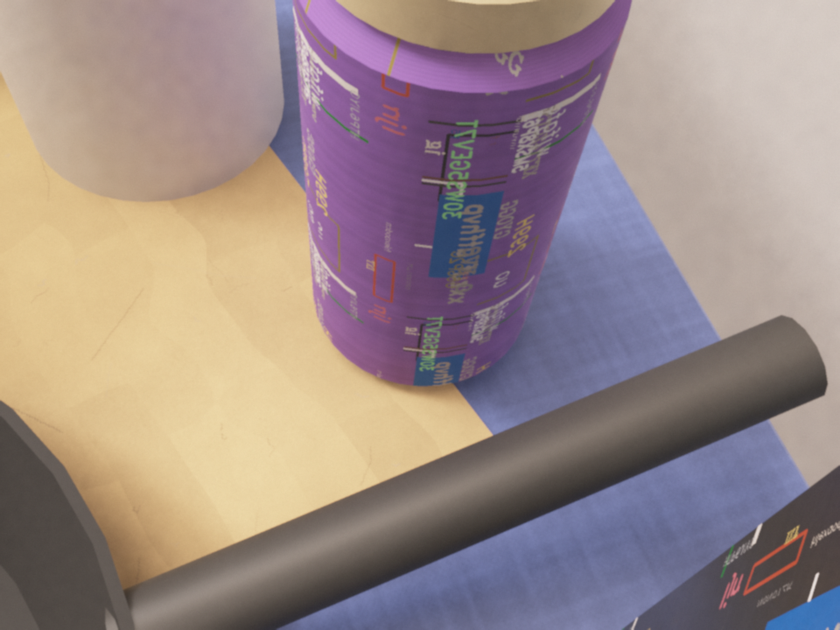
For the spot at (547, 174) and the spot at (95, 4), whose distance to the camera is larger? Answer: The spot at (95, 4) is further away.
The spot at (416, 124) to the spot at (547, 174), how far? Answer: Estimated: 3.7 centimetres.
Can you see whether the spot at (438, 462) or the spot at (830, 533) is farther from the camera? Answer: The spot at (438, 462), it's more distant.
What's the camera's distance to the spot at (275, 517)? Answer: The spot at (275, 517) sits about 25.5 centimetres away.
